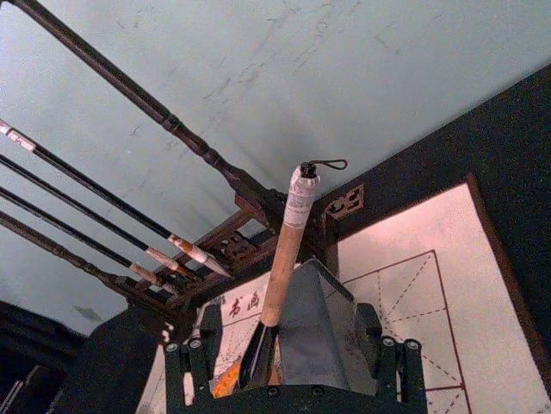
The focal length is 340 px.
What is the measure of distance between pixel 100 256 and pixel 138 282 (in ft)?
0.859

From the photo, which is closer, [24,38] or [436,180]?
[436,180]

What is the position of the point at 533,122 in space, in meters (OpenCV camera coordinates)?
(0.207, -0.067, 0.267)

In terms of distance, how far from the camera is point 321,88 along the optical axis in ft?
1.116

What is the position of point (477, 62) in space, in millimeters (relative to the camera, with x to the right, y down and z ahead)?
(184, -130, 302)

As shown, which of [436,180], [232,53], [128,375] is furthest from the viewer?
[128,375]

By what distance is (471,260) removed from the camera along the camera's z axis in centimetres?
23.6

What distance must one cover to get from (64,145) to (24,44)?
0.428ft

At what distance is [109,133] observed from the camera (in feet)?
1.377

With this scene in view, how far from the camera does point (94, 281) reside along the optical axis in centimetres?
70.9

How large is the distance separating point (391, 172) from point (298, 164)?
0.110m

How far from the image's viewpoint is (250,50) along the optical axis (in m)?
0.323

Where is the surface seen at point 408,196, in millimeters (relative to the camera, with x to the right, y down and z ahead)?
(128, -11, 321)

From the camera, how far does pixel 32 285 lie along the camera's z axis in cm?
76.6

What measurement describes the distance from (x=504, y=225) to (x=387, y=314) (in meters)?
0.104

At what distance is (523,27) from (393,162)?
154 mm

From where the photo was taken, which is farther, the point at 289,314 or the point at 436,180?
the point at 436,180

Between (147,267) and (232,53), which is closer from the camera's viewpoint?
(232,53)

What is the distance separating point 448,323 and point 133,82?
275 mm

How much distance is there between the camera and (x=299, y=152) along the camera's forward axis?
39.9 centimetres

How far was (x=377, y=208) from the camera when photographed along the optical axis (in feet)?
1.127

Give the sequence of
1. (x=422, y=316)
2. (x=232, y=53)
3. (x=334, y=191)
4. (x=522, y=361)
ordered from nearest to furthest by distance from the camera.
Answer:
(x=522, y=361) → (x=422, y=316) → (x=232, y=53) → (x=334, y=191)

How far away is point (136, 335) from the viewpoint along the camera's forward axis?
63.9 centimetres
